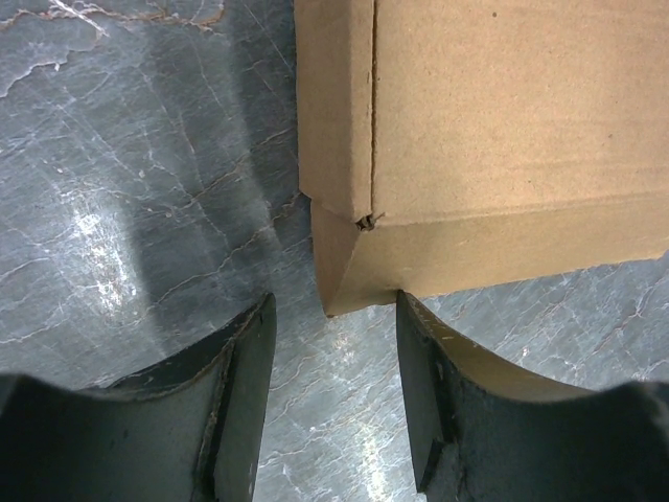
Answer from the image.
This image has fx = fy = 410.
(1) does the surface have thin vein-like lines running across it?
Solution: yes, there are thin vein-like lines across it.
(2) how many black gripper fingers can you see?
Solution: there are two black gripper fingers.
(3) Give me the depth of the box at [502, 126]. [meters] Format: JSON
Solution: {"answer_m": 0.110}
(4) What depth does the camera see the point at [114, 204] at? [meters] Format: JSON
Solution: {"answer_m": 0.128}
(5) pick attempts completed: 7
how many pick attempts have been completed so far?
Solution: 7 pick attempts
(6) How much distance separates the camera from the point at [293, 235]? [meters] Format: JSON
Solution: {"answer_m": 0.151}
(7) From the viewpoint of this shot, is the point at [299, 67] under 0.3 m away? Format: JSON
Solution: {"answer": true}
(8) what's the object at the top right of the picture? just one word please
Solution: box
